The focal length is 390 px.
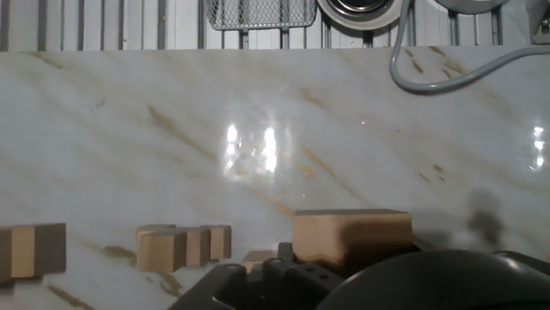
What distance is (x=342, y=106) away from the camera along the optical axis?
32.4 centimetres

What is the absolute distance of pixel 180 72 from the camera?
13.21 inches

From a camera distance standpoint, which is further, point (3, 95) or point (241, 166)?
point (3, 95)

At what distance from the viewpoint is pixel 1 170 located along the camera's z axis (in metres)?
0.340

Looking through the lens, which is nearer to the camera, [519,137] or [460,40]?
[519,137]

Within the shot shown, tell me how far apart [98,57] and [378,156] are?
0.257 m

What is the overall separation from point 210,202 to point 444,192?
190mm

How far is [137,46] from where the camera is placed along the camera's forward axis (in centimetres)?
34.9

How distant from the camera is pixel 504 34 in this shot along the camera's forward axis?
1.079 feet

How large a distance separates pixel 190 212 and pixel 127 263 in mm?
68

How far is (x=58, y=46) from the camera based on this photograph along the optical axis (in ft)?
1.162

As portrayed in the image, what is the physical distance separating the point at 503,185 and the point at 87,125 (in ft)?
1.144

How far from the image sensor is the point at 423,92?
32.0 cm

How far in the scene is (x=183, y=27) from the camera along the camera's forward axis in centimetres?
34.8

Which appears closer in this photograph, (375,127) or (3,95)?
(375,127)

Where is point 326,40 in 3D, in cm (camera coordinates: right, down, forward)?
(4.1, -10.1, 34.0)

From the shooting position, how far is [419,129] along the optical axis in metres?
0.318

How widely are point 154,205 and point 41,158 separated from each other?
0.358ft

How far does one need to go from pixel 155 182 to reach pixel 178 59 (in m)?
0.107

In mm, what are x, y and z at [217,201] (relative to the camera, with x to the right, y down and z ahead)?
(-52, 38, 323)

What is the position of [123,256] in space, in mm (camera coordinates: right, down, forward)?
(-131, 83, 325)
